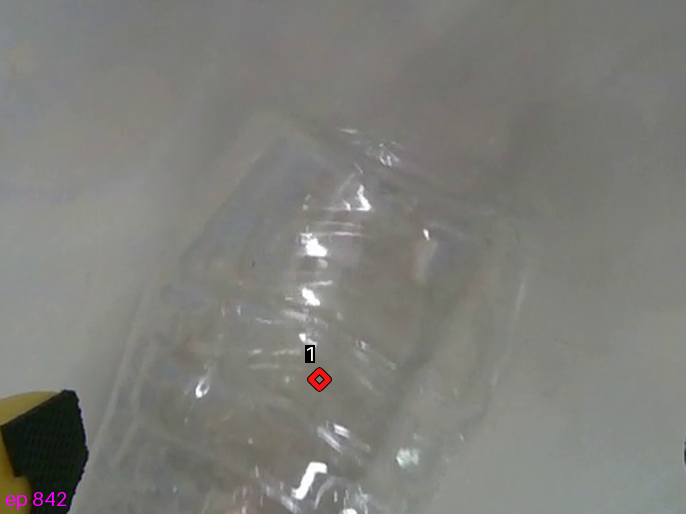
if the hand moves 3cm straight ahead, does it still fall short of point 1 yes
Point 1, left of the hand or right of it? left
